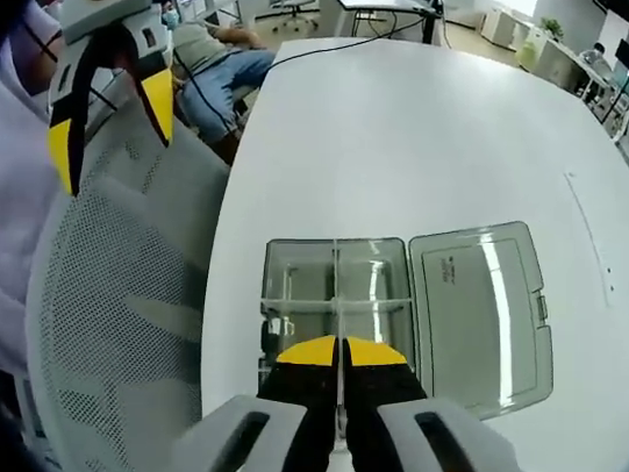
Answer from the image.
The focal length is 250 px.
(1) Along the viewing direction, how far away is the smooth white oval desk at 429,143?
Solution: 30.6 centimeters
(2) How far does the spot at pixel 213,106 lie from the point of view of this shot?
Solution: 77.7 centimeters
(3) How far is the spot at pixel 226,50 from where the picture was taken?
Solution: 89.8 centimeters
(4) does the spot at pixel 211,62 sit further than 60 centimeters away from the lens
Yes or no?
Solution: yes
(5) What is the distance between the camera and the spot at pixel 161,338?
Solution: 20.8 centimeters
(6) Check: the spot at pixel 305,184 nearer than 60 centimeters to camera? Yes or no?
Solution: yes
